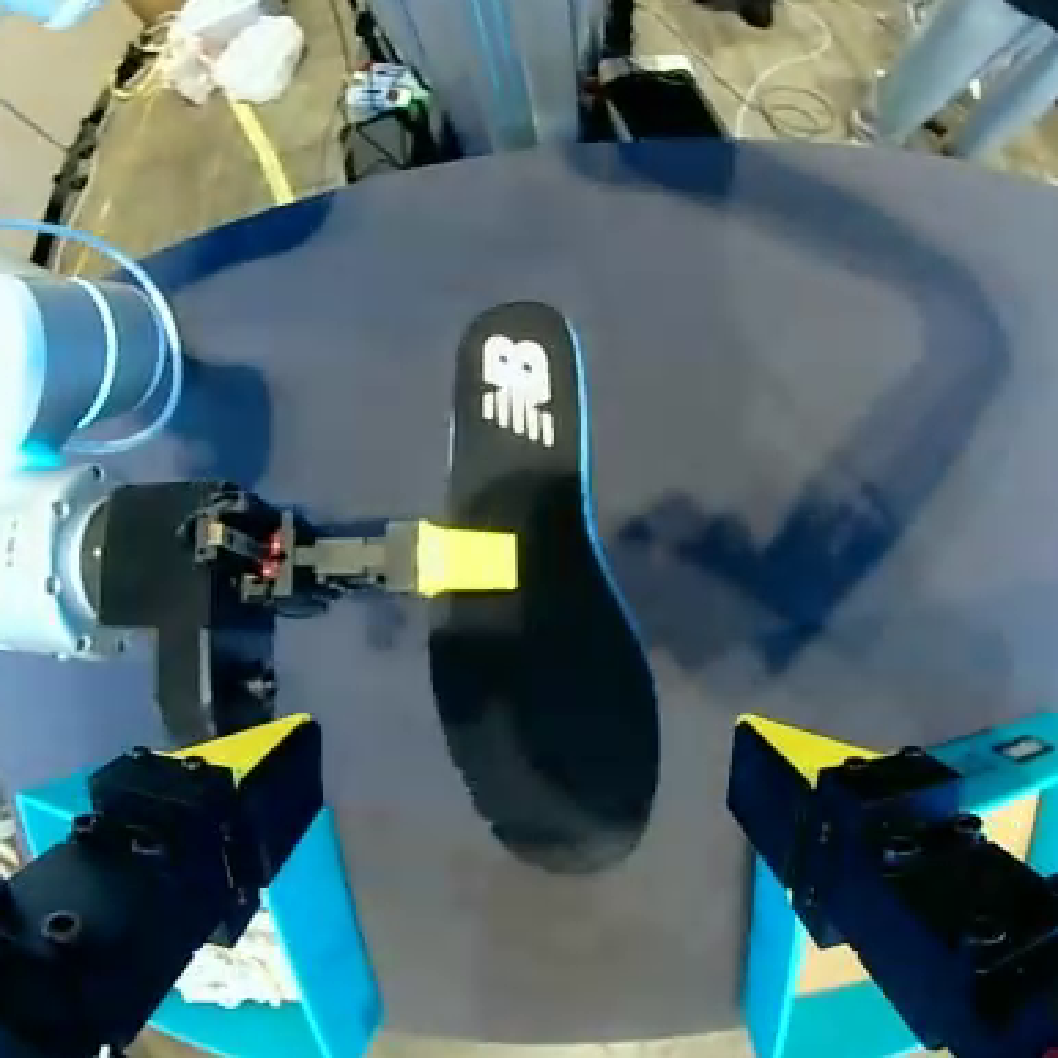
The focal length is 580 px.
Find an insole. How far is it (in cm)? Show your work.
Location: (541, 670)
Edge pixels: (433, 613), (607, 574)
Size in the image = √((607 - 433)² + (613 - 574)²) = 178 px
Real size ≈ 7.1 cm
Depth = focal length × real size / size in the image = 580 × 7.1 / 178 = 23.1 cm
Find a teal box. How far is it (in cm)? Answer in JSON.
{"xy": [333, 974], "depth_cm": 40.0}
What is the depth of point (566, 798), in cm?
21.2
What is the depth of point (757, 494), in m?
0.471
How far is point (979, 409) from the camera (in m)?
0.446
